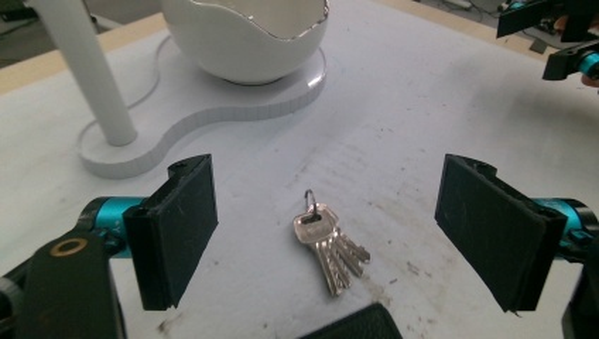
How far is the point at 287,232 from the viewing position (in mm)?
197

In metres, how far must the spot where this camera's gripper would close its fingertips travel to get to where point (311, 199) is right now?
0.10

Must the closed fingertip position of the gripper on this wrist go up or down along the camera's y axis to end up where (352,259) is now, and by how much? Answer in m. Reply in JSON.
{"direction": "down", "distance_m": 0.048}

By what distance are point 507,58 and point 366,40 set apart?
0.18 m

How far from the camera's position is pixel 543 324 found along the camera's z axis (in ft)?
0.58

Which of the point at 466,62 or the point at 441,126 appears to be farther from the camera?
the point at 466,62

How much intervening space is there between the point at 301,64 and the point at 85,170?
7.22 inches

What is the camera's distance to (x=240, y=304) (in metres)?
0.17

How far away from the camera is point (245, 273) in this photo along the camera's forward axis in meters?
0.18

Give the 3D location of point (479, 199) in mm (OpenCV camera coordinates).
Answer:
(51, 9, 87)

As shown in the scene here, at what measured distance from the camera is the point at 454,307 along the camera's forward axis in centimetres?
17.7

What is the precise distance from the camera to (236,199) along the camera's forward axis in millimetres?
209

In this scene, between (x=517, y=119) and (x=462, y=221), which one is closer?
(x=462, y=221)

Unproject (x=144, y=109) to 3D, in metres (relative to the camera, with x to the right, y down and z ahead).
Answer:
(-0.122, -0.047, 0.240)

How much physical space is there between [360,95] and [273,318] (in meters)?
0.22

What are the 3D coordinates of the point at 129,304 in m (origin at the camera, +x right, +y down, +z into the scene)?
(-0.090, 0.071, 0.160)

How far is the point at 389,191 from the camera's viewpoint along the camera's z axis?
228 mm

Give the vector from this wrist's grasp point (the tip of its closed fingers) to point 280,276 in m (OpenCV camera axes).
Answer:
(-0.021, 0.055, 0.065)

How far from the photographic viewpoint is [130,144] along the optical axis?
215 mm

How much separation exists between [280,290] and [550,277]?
17.4cm

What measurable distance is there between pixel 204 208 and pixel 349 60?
29.6 centimetres

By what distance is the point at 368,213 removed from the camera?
213mm

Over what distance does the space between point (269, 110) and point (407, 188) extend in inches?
5.06

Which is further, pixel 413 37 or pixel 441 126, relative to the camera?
pixel 413 37

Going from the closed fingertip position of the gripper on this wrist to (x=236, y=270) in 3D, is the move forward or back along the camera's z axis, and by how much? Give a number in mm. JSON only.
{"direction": "forward", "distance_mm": 65}

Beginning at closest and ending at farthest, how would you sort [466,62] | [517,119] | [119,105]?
[119,105]
[517,119]
[466,62]

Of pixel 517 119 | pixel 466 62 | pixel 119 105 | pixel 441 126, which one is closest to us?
pixel 119 105
